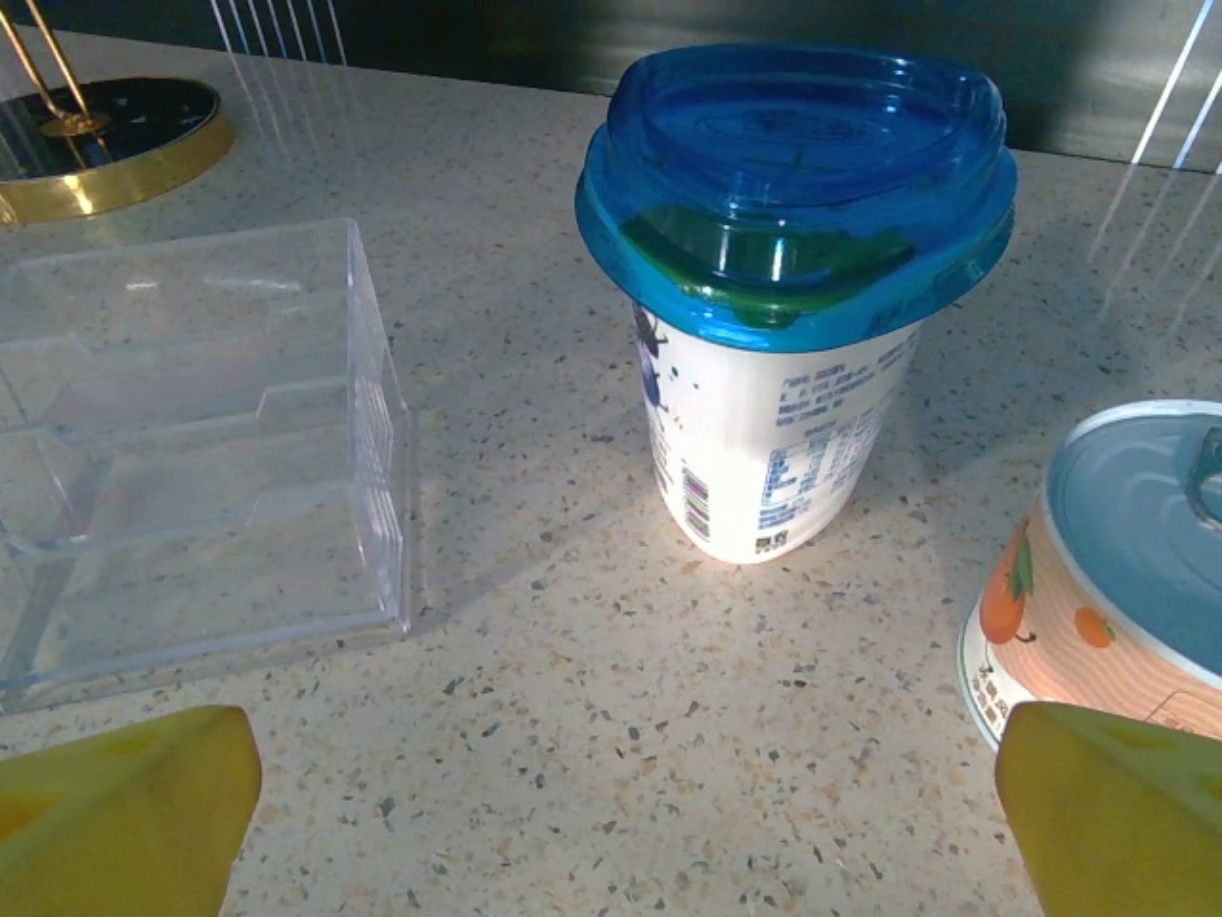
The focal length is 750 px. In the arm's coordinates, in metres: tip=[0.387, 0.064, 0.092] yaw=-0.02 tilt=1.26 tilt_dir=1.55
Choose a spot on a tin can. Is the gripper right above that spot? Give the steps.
Tin can: at (1127, 574)
Going straight down, the gripper lands: below the image
Error right in the image ≈ 0.091 m
Error up in the image ≈ 0.040 m
Image right, in the arm's axes = (cos(yaw), sin(yaw)) = (cos(-0.02), sin(-0.02)) = (1.000, -0.020)
Image up, in the arm's axes = (-sin(yaw), cos(yaw)) = (0.020, 1.000)
Move = error right × image right + error up × image up = 0.091 × (1.000, -0.020) + 0.040 × (0.020, 1.000) = (0.092, 0.038) m
Target = tip + move = (0.387, 0.064) + (0.092, 0.038) = (0.479, 0.102) m
Distance to move = √(0.092² + 0.038²) = 0.100 m
Lined up (within 0.02 m)? 0.100 ≥ 0.02, so no
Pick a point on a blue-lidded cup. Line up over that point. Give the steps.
Blue-lidded cup: at (793, 287)
Going straight down, the gripper lands: below the image
Error right in the image ≈ 0.031 m
Error up in the image ≈ 0.076 m
Image right, in the arm's axes = (cos(yaw), sin(yaw)) = (cos(-0.02), sin(-0.02)) = (1.000, -0.020)
Image up, in the arm's axes = (-sin(yaw), cos(yaw)) = (0.020, 1.000)
Move = error right × image right + error up × image up = 0.031 × (1.000, -0.020) + 0.076 × (0.020, 1.000) = (0.033, 0.075) m
Target = tip + move = (0.387, 0.064) + (0.033, 0.075) = (0.420, 0.139) m
Distance to move = √(0.033² + 0.075²) = 0.082 m
Already lined up (within 0.02 m)? 0.082 ≥ 0.02, so no
